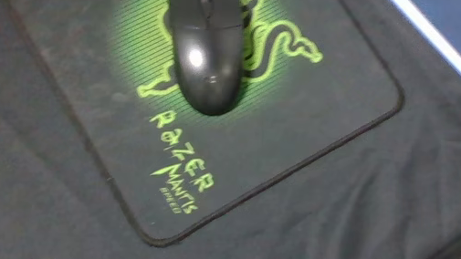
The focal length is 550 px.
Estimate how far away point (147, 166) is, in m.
0.418
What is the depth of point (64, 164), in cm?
41.0
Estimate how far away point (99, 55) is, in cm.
43.3
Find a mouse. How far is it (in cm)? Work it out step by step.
Location: (204, 15)
Opposite edges: (173, 46), (243, 46)
Apparent size = 243 - 173 = 70 px
Real size ≈ 5.2 cm
Depth = focal length * real size / apparent size = 550 * 5.2 / 70 = 40.9 cm
